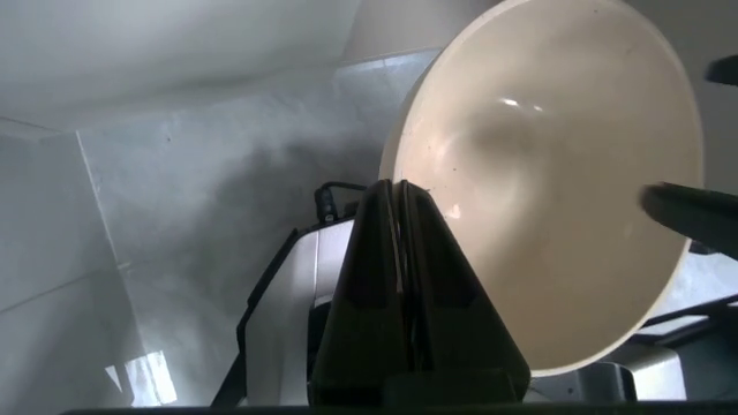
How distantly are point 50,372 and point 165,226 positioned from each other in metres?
0.28

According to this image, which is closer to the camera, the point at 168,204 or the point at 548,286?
the point at 548,286

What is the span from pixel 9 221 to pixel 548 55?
57.4 centimetres

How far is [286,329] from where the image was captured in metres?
0.48

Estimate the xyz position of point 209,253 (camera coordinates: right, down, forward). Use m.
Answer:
(-0.292, 0.077, 0.690)

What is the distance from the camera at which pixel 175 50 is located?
354 millimetres

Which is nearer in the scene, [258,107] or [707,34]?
[707,34]

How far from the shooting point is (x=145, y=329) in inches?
26.98

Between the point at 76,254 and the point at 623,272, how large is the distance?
0.67m

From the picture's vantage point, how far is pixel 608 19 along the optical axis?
0.15 m

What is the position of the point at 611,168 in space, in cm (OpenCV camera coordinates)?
(12.4, -2.2, 18.8)

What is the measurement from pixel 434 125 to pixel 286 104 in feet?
1.85

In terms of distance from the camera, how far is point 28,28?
256mm

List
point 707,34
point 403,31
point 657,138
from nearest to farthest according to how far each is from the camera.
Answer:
point 657,138, point 707,34, point 403,31

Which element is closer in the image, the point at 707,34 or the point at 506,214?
the point at 506,214

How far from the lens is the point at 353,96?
28.10 inches

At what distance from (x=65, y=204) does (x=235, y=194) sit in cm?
25.0

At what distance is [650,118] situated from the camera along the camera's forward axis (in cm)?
16.8

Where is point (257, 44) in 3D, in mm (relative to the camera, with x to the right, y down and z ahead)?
(-115, -176, 393)

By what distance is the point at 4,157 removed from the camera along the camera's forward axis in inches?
17.56

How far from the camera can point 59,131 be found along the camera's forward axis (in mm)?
530

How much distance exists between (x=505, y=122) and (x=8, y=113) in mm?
511

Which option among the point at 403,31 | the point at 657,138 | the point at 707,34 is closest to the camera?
the point at 657,138
